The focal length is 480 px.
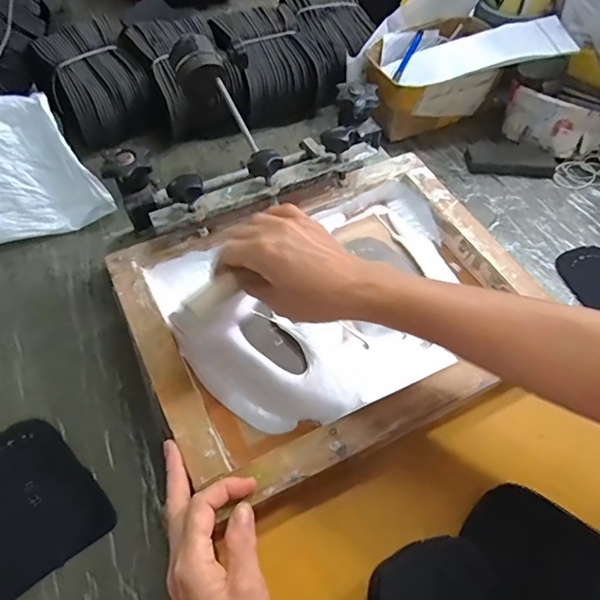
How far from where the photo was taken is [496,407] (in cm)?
41.7

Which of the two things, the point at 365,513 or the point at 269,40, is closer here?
the point at 365,513

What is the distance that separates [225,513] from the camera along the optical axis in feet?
1.103

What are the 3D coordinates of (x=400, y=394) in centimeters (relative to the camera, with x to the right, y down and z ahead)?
(8.1, 7.7, 38.7)

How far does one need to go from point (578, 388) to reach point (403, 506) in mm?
156

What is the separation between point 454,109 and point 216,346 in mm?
516

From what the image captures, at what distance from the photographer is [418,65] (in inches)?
28.12

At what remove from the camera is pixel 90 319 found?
1.730ft

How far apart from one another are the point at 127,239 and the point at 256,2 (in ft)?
2.085

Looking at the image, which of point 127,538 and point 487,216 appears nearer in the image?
point 127,538

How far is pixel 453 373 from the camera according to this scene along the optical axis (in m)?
0.390

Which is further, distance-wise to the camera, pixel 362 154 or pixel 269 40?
pixel 269 40

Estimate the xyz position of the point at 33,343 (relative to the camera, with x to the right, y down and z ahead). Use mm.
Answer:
(-285, 47, 510)

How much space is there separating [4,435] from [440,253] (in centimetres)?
45.9

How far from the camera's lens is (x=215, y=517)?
1.085ft

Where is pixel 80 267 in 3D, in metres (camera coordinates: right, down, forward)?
(-0.257, -0.038, 0.560)

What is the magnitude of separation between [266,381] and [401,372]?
0.383 feet

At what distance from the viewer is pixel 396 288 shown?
1.066 ft

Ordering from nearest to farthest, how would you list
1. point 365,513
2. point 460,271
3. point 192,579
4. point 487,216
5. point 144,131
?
point 192,579 → point 365,513 → point 460,271 → point 487,216 → point 144,131

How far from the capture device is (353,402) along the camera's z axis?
408 millimetres

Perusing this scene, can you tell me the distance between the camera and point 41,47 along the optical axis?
2.099 feet

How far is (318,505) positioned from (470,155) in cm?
50.6

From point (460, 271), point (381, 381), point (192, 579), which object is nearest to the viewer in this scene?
point (192, 579)
